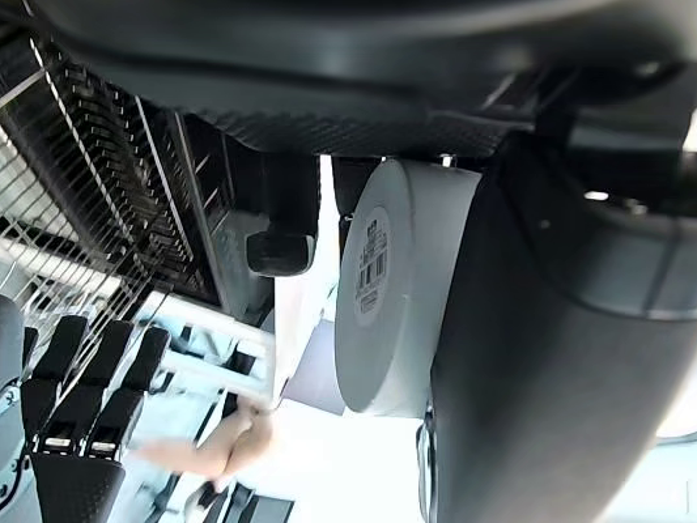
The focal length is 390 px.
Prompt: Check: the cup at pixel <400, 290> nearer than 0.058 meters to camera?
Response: no

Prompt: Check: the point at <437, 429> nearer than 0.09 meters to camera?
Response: yes

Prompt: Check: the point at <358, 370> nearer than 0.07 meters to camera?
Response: no

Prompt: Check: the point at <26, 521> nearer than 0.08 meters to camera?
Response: no

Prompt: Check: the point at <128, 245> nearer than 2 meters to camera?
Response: yes

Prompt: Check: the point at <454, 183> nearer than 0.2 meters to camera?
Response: yes

